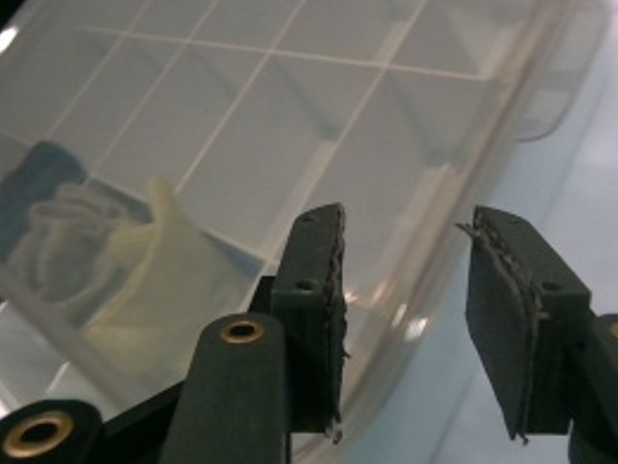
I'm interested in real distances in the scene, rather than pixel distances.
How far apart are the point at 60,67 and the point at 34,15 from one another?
50 mm

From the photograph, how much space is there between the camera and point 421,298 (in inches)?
4.00

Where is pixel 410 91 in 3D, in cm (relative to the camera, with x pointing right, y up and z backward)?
(3.5, 4.8, -17.3)

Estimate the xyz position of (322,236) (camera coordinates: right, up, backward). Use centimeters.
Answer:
(0.3, -0.1, -9.2)

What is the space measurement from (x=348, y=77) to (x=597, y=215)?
10.3 cm

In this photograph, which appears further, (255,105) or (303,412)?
(255,105)

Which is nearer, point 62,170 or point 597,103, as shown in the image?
point 597,103

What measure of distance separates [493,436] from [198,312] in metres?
0.103

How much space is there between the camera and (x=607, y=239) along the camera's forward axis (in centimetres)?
16.7

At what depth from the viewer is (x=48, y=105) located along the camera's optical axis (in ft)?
0.947

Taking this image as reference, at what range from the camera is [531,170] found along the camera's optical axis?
163mm

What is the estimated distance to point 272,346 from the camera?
0.223 ft

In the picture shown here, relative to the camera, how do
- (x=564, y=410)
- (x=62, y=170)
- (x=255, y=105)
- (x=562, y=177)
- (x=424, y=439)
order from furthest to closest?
(x=62, y=170) > (x=255, y=105) > (x=562, y=177) > (x=424, y=439) > (x=564, y=410)

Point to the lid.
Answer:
(276,48)

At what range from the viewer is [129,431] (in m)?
0.065

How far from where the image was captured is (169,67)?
0.258 metres

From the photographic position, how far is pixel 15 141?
28.4cm

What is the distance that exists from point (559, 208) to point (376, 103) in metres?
0.077
